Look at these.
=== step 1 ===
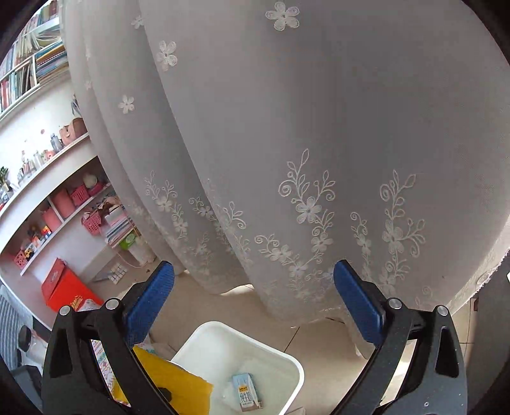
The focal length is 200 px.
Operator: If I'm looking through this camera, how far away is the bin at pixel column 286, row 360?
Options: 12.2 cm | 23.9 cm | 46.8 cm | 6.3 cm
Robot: 23.9 cm
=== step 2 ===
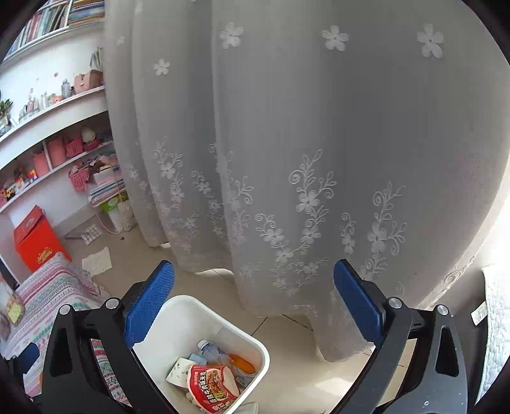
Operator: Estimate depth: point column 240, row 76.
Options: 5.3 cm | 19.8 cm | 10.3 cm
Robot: 19.8 cm
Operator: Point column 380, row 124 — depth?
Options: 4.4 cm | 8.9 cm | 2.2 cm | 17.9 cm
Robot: 17.9 cm
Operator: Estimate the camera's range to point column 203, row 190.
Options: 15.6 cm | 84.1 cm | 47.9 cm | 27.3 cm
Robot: 47.9 cm
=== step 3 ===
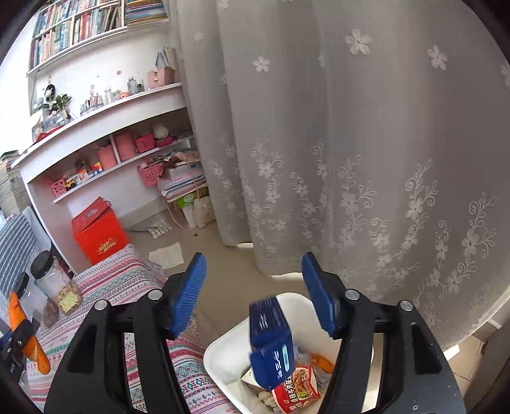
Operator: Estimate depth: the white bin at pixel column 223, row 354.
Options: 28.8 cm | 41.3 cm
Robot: 28.8 cm
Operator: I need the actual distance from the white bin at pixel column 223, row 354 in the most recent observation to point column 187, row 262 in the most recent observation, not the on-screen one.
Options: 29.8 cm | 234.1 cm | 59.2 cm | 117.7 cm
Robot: 59.2 cm
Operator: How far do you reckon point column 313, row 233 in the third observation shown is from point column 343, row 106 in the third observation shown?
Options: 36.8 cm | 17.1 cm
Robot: 36.8 cm
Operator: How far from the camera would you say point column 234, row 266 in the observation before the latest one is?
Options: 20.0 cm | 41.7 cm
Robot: 41.7 cm
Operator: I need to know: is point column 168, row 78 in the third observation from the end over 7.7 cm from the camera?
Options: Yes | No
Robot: Yes
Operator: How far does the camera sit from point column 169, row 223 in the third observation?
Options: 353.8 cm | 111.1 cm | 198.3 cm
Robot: 111.1 cm
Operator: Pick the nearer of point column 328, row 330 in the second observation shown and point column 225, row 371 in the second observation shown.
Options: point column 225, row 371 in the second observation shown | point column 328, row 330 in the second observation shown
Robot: point column 225, row 371 in the second observation shown
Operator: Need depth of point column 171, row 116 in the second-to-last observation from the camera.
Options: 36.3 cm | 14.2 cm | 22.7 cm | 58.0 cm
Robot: 36.3 cm
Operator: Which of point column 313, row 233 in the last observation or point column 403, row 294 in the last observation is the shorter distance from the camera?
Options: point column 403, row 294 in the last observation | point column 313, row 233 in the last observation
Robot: point column 403, row 294 in the last observation
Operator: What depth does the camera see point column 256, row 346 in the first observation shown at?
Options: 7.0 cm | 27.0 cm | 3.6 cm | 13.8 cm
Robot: 27.0 cm
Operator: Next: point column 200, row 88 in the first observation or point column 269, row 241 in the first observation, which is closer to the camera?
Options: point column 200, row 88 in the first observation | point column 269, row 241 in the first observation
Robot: point column 200, row 88 in the first observation
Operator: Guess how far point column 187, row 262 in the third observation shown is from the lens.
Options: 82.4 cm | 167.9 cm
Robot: 82.4 cm
